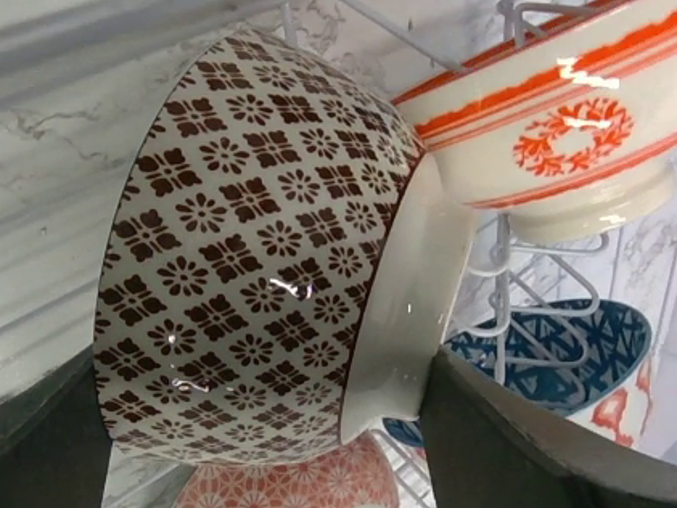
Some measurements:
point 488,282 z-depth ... 15.0 inches
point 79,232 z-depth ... 7.8 inches
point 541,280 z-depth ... 16.7 inches
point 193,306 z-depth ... 4.3 inches
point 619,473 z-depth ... 3.0 inches
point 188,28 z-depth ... 7.9 inches
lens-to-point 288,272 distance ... 4.4 inches
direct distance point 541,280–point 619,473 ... 14.3 inches
